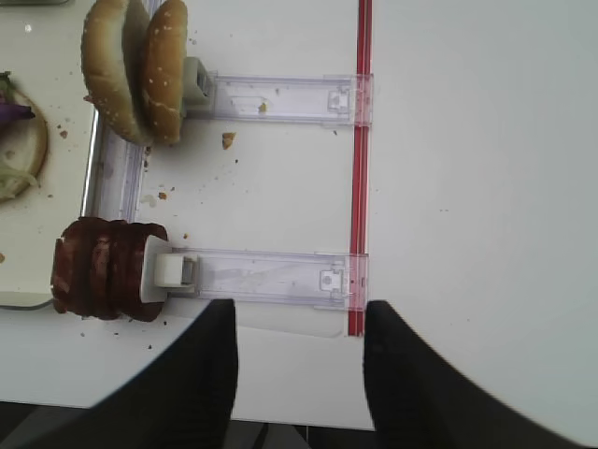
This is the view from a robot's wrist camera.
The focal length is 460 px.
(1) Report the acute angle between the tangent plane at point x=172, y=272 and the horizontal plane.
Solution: ~6°
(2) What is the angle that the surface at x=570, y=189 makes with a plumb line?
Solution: ~90°
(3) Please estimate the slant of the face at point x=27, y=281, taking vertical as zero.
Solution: ~88°
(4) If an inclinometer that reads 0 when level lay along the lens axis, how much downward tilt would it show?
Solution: ~80°
